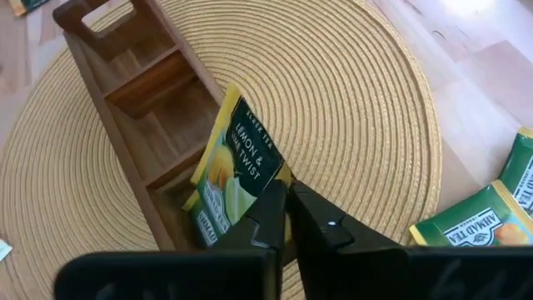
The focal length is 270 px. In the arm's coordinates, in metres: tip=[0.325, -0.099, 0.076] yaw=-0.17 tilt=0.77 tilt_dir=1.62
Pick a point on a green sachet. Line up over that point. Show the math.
Green sachet: pixel (485, 221)
Where the gripper would land: (306, 222)
Error right in the picture ≈ 0.110 m
Error up in the picture ≈ -0.002 m
Picture right, in the arm's axes = (cos(yaw), sin(yaw)) = (cos(-0.17), sin(-0.17)) = (0.986, -0.169)
Picture up, in the arm's axes = (-sin(yaw), cos(yaw)) = (0.169, 0.986)
Move = error right · picture right + error up · picture up = 0.110 · (0.986, -0.169) + (-0.002) · (0.169, 0.986) = (0.108, -0.021) m
Goal = tip + move = (0.325, -0.099) + (0.108, -0.021) = (0.433, -0.120) m
Distance to move = √(0.108² + (-0.021)²) = 0.110 m
Lined up before the move (within 0.02 m)? 0.110 ≥ 0.02, so no
